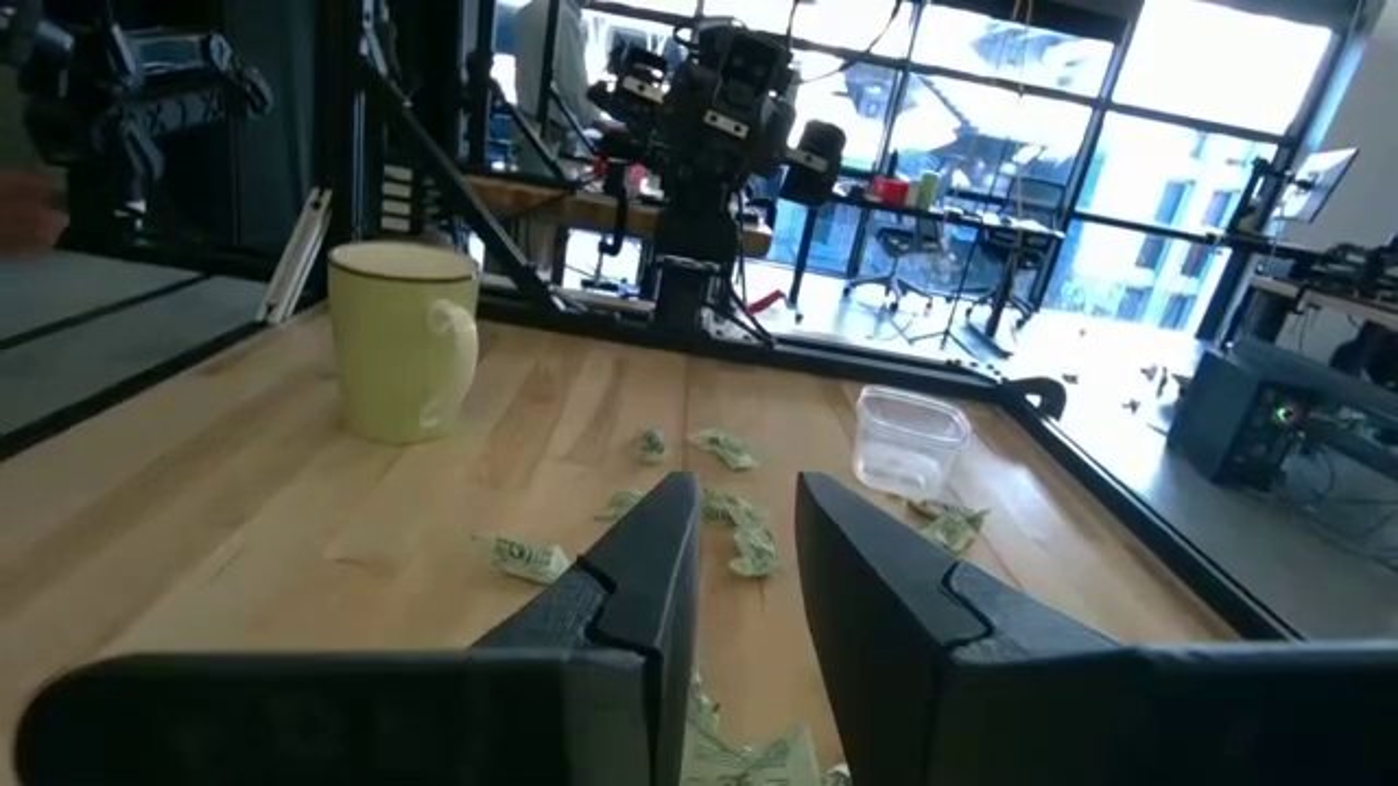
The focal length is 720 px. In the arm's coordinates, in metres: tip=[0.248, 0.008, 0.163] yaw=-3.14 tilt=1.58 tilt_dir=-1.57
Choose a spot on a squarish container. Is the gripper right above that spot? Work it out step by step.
Squarish container: pixel (914, 429)
Where the gripper would land: below the image
Offset right in the image ≈ 0.170 m
Offset up in the image ≈ 0.390 m
Image right, in the arm's axes = (cos(yaw), sin(yaw)) = (cos(-3.14), sin(-3.14)) = (-1.000, -0.002)
Image up, in the arm's axes = (-sin(yaw), cos(yaw)) = (0.002, -1.000)
Move = offset right × image right + offset up × image up = 0.170 × (-1.000, -0.002) + 0.390 × (0.002, -1.000) = (-0.169, -0.390) m
Goal = tip + move = (0.248, 0.008) + (-0.169, -0.390) = (0.079, -0.382) m
Length of the move = √((-0.169)² + (-0.390)²) = 0.425 m
Lined up (within 0.02 m)? 0.425 ≥ 0.02, so no
